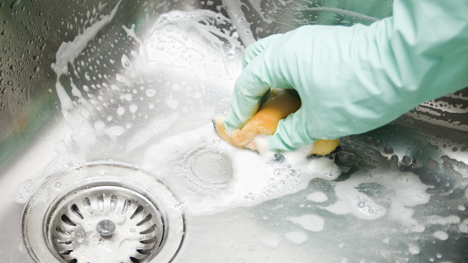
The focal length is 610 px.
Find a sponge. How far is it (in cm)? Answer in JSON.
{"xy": [269, 123], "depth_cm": 45.1}
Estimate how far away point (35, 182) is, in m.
0.441
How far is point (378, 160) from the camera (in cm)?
48.7
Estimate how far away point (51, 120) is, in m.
0.471
